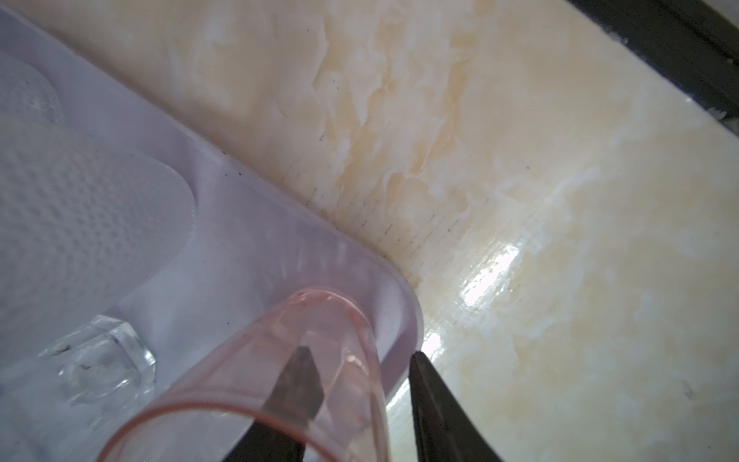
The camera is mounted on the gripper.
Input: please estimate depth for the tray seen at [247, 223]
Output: about 0.129m
